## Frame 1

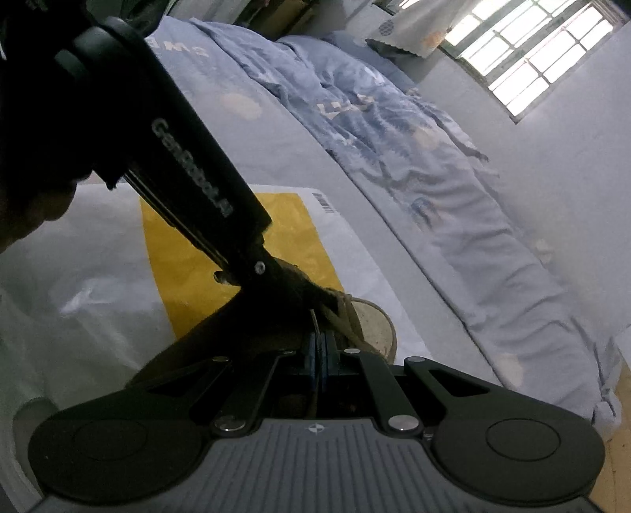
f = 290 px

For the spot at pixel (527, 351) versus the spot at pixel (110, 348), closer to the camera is the spot at pixel (110, 348).
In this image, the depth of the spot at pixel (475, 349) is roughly 54.1cm.
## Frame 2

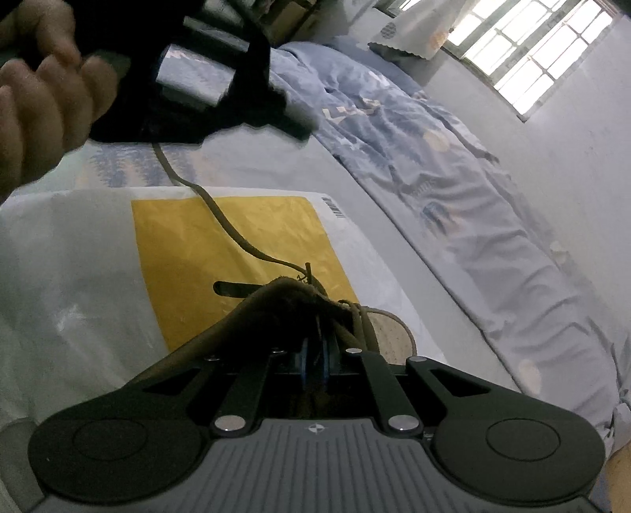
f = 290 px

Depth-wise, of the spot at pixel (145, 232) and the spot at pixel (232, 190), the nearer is the spot at pixel (145, 232).
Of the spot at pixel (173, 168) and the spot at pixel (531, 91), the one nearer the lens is the spot at pixel (173, 168).
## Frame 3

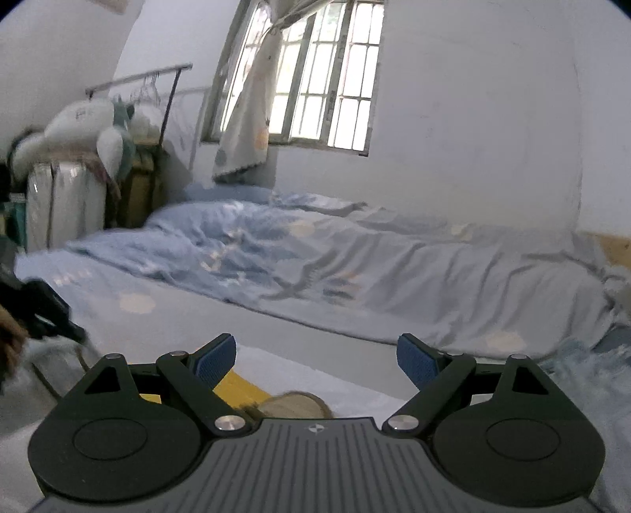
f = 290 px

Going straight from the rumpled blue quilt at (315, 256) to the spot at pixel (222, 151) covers 89.8cm.
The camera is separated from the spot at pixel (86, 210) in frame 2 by 16.0cm.
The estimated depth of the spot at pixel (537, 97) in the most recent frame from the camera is 101.0cm.
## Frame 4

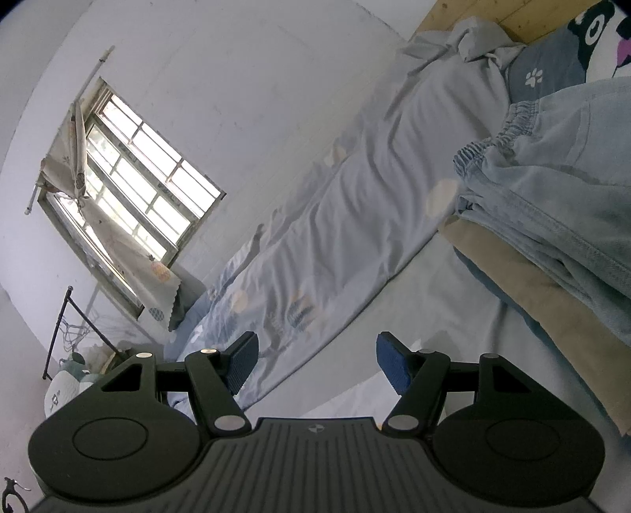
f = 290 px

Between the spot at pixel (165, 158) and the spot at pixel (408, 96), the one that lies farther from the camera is the spot at pixel (165, 158).
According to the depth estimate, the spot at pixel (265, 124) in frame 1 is 47.3cm from the camera.
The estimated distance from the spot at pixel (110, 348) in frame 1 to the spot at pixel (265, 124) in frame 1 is 44.6cm.
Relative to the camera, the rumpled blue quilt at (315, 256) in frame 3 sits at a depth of 84.4cm.
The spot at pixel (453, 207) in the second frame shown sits 68.8cm from the camera.
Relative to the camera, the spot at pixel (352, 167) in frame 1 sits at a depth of 59.9cm.
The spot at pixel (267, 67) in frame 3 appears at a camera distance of 126.4cm.
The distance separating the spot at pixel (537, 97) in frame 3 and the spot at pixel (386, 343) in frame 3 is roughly 151.1cm.
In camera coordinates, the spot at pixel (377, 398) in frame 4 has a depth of 31.6cm.
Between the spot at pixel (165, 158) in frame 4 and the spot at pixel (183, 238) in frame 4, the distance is 48.4cm.
